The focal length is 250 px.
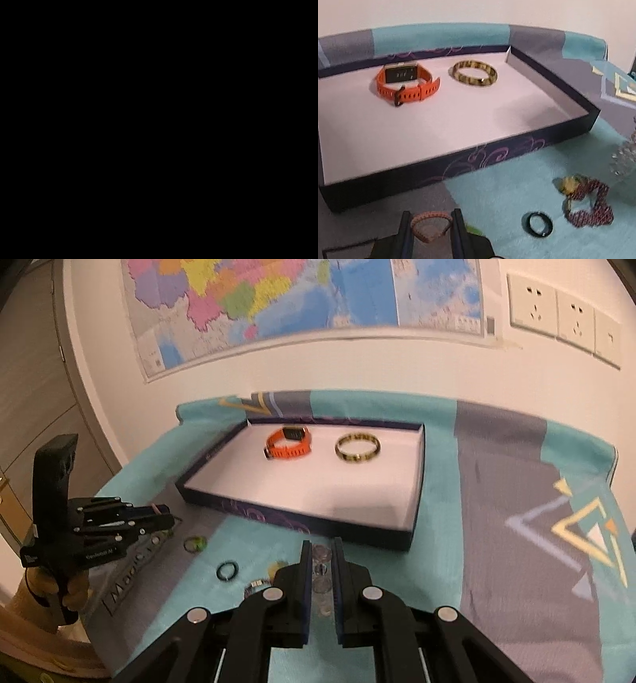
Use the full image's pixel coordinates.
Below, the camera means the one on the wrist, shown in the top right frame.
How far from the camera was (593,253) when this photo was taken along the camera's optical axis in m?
0.161

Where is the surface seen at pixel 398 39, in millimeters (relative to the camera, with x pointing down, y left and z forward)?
(-142, 117, 351)

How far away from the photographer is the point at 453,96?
286mm

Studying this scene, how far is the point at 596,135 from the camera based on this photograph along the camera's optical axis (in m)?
0.285

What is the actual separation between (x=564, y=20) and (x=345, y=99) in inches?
19.99

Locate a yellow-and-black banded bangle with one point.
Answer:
(475, 73)

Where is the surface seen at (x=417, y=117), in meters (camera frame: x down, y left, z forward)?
(-0.013, 0.060, 0.244)

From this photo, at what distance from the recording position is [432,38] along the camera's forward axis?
38.0cm

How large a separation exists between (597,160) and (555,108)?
0.093m

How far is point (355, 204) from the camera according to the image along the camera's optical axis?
0.152 meters

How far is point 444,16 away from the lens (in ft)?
1.274

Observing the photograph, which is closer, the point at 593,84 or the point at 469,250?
the point at 469,250

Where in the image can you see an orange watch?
(406, 82)

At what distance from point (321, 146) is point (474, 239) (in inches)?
6.77

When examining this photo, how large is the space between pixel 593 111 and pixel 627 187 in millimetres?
93

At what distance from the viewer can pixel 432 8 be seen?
0.369 m

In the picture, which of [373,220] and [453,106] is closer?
[373,220]

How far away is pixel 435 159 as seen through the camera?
0.167 meters

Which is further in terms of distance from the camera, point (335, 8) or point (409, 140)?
point (335, 8)
